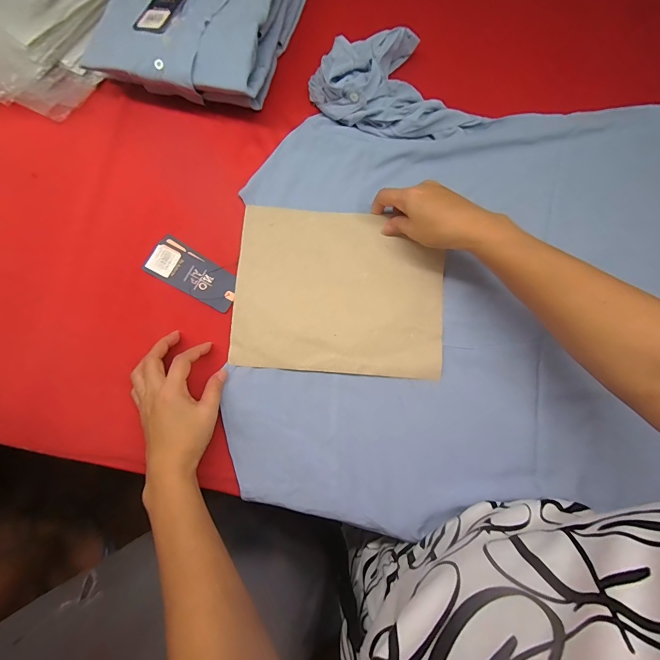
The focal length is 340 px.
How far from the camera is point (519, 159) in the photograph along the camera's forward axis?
457 millimetres

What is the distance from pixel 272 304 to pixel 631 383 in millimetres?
352

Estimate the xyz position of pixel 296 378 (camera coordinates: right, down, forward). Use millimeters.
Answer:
(-39, 57, 395)

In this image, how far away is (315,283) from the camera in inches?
16.26

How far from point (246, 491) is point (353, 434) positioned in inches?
5.28

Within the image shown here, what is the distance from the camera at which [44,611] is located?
57.7 cm

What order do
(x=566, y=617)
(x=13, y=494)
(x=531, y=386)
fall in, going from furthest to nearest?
(x=13, y=494)
(x=531, y=386)
(x=566, y=617)

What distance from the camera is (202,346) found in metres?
0.384

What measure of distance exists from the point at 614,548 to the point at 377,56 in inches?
21.97

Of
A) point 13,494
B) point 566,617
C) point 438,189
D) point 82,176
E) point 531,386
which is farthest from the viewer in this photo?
point 13,494

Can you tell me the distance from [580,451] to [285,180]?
1.584 feet

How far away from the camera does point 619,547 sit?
0.200 meters

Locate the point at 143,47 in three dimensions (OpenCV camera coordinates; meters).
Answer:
(-0.224, -0.339, 0.406)

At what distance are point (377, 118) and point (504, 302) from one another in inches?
11.06

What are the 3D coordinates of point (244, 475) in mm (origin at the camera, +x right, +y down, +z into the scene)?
(-95, 161, 375)

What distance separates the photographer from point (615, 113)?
46.6cm

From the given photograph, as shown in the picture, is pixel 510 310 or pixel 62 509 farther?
pixel 62 509

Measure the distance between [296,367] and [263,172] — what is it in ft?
0.844

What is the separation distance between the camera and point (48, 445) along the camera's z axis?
373 millimetres

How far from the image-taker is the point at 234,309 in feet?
1.346

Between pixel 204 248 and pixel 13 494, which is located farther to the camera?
pixel 13 494

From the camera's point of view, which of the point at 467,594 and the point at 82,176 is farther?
the point at 82,176

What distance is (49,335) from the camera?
1.303 feet
